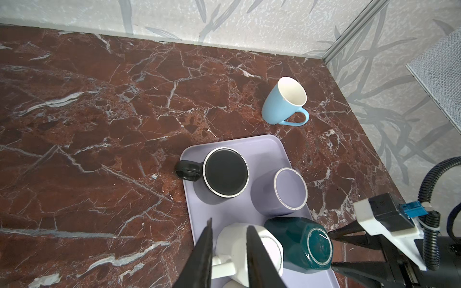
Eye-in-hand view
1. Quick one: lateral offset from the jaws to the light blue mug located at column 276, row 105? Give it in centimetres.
11.6 to the right
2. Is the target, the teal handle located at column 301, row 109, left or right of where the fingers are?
right
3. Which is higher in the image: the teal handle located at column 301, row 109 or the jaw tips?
the teal handle located at column 301, row 109
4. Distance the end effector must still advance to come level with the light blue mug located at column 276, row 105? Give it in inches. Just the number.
13.3
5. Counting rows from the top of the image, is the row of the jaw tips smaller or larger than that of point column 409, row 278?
smaller
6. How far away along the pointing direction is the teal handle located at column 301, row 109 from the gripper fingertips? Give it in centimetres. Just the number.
32.4
